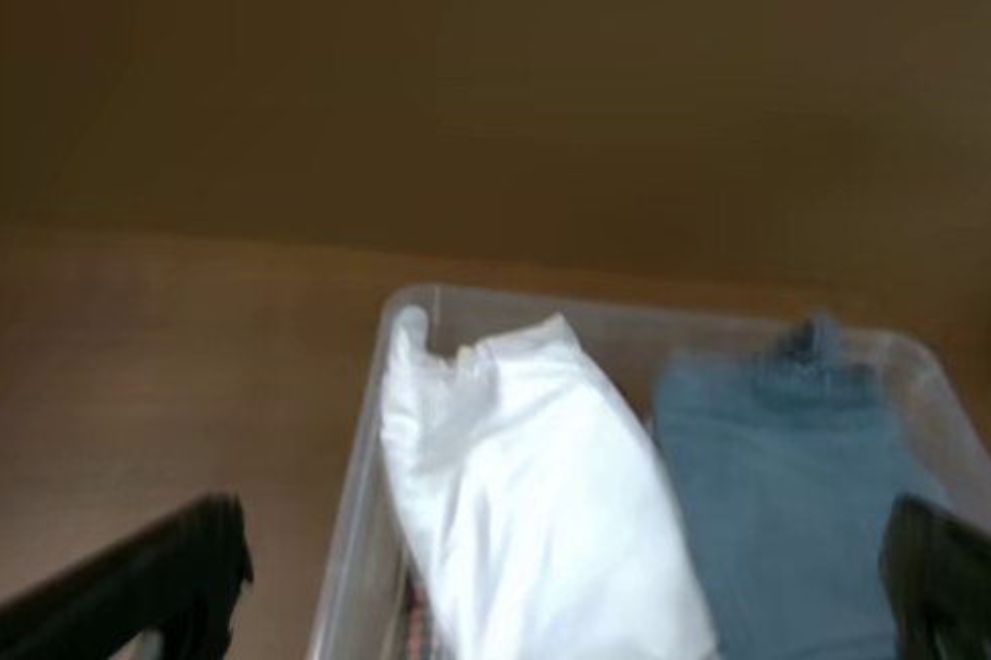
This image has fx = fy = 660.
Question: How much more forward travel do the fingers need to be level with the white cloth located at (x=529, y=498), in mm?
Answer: 194 millimetres

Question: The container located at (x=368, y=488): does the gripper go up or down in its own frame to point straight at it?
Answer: down

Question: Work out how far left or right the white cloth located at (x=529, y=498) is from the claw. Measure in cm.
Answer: left by 2.1 centimetres

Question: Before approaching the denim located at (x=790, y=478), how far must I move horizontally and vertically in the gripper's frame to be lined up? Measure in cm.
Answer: right by 13.3 centimetres, down by 20.1 centimetres

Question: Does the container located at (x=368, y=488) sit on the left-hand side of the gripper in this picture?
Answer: yes

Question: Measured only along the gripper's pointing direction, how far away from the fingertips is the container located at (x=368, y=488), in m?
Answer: 0.189 metres

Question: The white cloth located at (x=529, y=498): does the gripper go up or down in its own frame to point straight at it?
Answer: down

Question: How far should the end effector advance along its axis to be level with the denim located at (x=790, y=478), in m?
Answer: 0.236 metres

